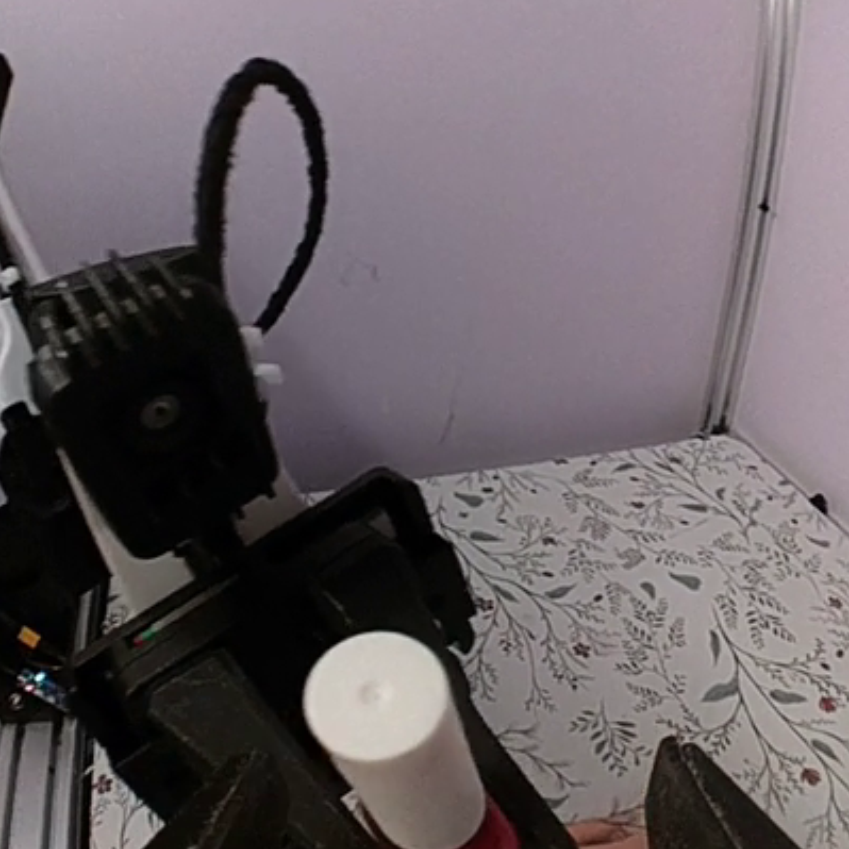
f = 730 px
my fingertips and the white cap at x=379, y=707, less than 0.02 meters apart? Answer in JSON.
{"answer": false}

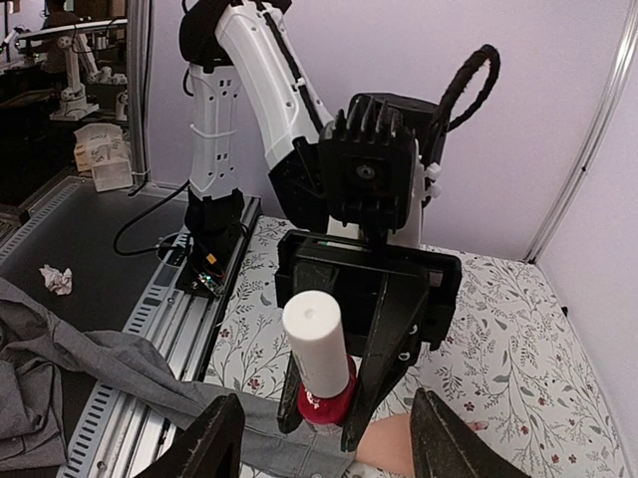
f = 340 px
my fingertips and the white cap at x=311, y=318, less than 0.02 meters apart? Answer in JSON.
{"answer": false}

